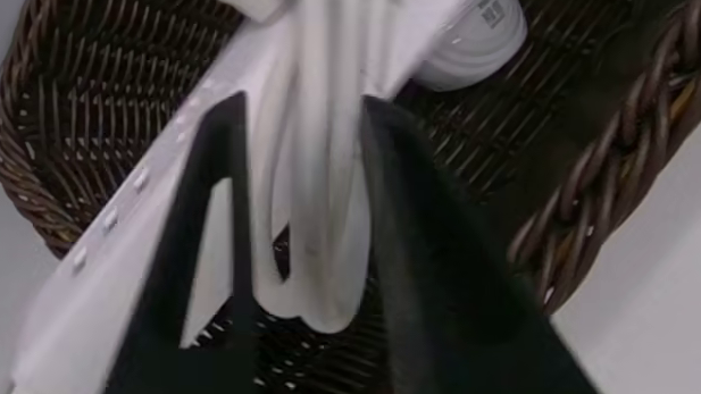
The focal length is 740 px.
pixel (542, 256) depth estimate: 18.6 centimeters
viewer distance to pixel (505, 17): 26.2 centimeters
pixel (603, 122) observed depth: 18.1 centimeters
depth of pixel (656, 143): 17.4 centimeters
